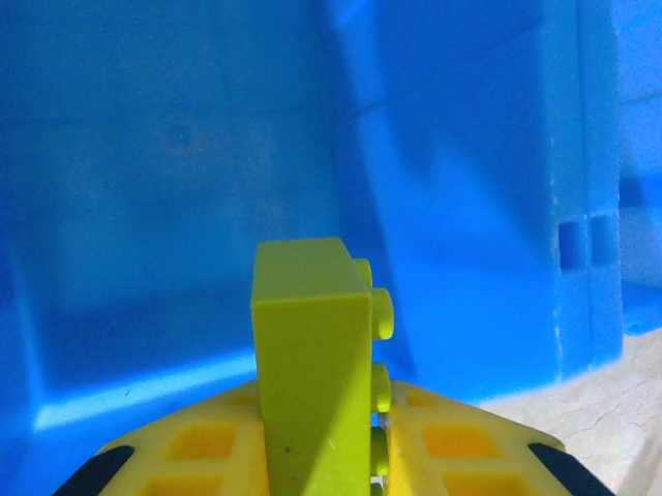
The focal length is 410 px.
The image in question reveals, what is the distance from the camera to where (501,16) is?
0.319 feet

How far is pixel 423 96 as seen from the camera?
12.8 centimetres

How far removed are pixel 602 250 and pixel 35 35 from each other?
7.22 inches

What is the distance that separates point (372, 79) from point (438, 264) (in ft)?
0.243

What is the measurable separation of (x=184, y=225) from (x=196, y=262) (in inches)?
0.61

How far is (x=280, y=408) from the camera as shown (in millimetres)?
68

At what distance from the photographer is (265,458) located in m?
0.065

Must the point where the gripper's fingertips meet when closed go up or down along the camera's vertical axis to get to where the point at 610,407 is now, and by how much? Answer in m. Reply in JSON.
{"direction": "down", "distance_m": 0.073}

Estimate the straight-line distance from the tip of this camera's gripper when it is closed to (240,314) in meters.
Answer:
0.086

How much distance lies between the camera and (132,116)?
0.150m

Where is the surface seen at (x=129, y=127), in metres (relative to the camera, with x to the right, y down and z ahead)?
(-0.073, -0.045, 0.150)

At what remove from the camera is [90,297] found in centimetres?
14.9

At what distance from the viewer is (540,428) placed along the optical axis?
25.1 centimetres

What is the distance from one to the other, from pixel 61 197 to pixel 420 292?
0.436ft

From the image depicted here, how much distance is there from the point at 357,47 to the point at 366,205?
0.203 feet

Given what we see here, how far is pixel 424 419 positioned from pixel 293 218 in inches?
4.64

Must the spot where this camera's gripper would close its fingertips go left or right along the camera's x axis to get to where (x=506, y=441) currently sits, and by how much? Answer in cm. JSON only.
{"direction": "right", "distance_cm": 2.8}

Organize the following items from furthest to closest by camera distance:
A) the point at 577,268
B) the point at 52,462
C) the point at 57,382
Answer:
the point at 57,382
the point at 52,462
the point at 577,268

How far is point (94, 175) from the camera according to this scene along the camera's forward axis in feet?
0.483

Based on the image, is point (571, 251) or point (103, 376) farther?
point (103, 376)

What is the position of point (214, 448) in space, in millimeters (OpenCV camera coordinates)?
(-19, 35, 70)

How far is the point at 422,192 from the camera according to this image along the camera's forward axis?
0.445 feet

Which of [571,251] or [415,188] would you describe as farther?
[415,188]

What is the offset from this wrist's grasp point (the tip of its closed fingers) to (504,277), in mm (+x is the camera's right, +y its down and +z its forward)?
(48, -28, 17)

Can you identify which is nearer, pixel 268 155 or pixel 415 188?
pixel 415 188

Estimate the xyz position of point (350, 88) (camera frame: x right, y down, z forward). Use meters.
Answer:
(0.010, -0.066, 0.167)

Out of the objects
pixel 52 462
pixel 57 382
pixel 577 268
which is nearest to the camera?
pixel 577 268
